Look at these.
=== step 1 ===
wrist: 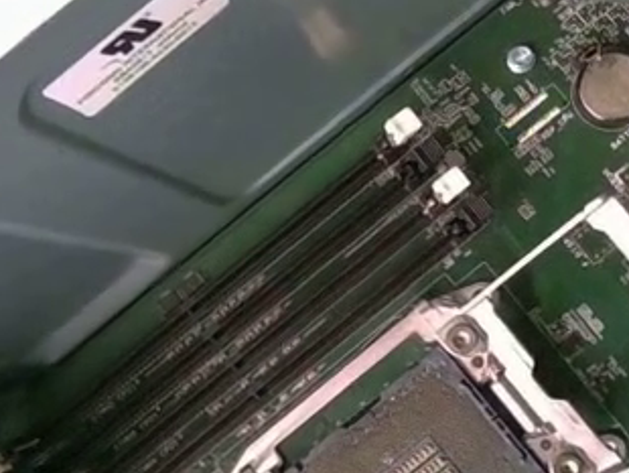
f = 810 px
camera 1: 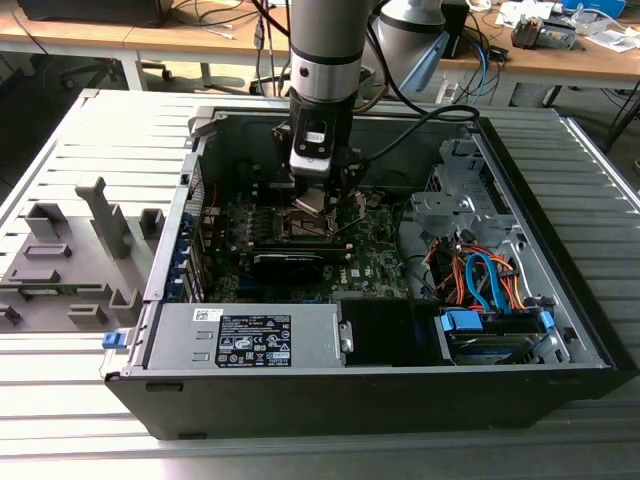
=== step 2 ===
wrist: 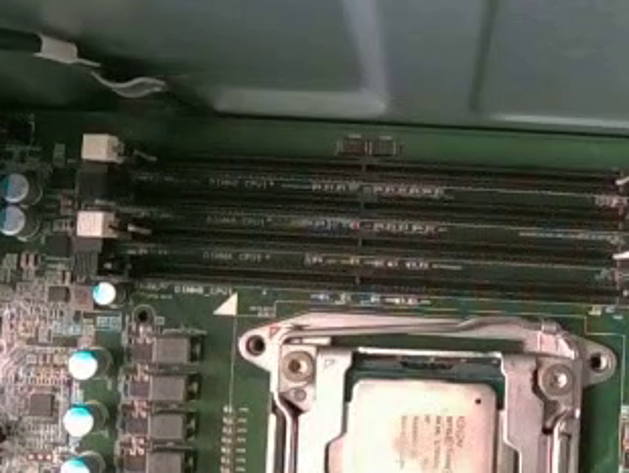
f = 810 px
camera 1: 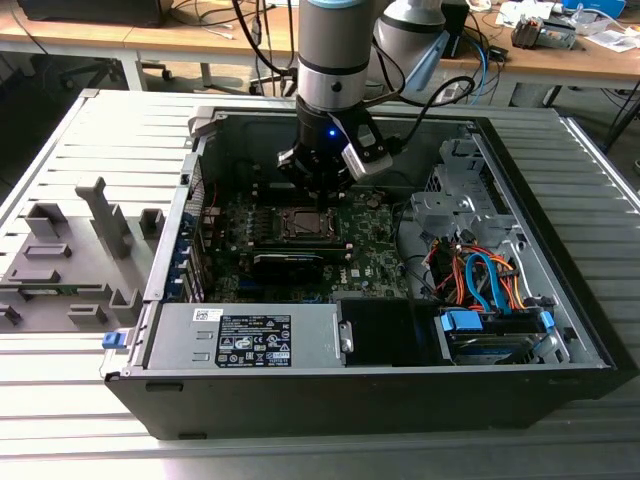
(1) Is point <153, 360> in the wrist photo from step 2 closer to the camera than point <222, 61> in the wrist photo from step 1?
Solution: Nope.
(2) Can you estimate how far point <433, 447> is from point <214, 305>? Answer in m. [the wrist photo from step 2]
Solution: 0.071 m.
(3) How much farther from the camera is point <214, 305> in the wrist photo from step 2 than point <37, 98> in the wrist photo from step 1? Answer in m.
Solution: 0.102 m.
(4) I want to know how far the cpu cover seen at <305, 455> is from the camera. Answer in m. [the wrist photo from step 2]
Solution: 0.214 m.
